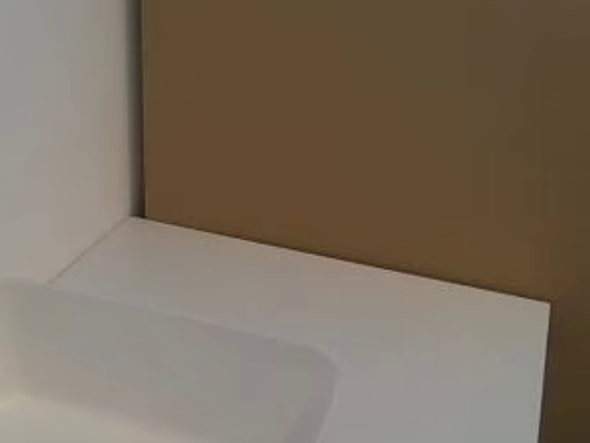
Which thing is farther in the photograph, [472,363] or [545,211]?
[545,211]

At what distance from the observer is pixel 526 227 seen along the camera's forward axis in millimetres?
808

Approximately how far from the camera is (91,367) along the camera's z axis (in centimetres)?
58.8

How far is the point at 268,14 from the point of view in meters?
0.81

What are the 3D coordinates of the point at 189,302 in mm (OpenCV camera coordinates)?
(-108, 82, 781)

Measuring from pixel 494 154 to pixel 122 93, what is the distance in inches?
16.17

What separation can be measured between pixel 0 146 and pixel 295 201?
1.080 feet

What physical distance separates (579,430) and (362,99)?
436mm

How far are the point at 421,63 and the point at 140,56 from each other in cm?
32.7

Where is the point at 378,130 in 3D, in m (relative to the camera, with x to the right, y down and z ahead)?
(0.083, -0.091, 0.817)

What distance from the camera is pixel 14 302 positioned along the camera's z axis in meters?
0.58

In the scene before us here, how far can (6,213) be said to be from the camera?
0.71 metres

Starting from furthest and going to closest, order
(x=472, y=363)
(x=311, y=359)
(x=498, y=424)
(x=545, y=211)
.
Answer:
(x=545, y=211) → (x=472, y=363) → (x=498, y=424) → (x=311, y=359)

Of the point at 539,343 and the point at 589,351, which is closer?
the point at 539,343

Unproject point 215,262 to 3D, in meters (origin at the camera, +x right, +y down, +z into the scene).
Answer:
(-0.089, 0.046, 0.856)

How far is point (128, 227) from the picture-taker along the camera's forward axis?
3.022ft

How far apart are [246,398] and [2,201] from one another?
30.8 centimetres

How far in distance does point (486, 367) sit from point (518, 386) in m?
0.03

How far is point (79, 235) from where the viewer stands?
846 millimetres

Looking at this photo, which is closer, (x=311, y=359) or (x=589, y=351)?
(x=311, y=359)

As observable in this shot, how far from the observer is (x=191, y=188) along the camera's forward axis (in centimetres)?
90.7

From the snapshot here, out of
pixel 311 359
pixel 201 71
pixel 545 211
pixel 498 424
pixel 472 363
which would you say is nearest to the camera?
pixel 311 359

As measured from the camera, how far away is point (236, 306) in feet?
2.56
